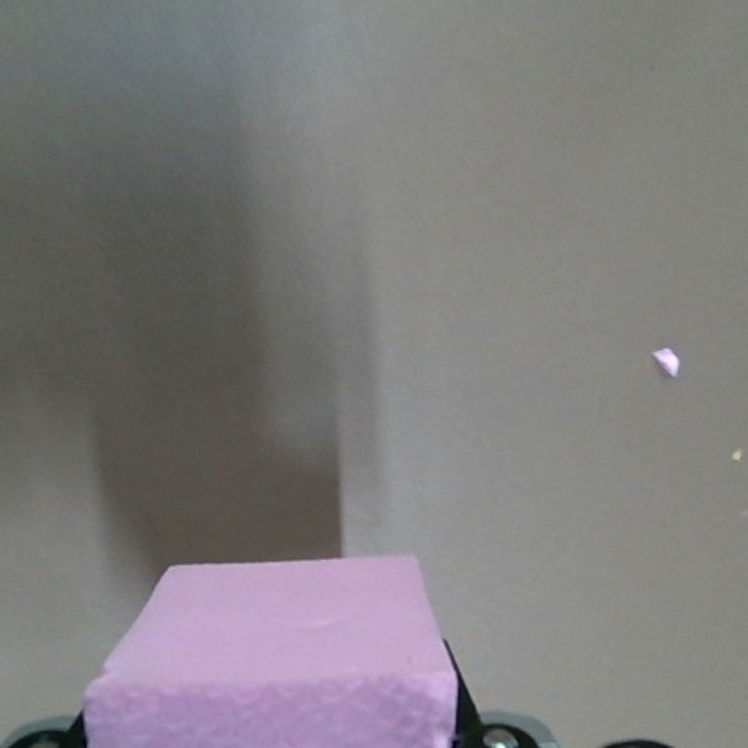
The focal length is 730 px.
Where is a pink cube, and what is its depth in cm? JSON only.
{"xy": [268, 709], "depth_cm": 11.4}
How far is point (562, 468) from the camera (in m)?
0.255
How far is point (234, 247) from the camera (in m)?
0.229
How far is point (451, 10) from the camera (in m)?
0.234
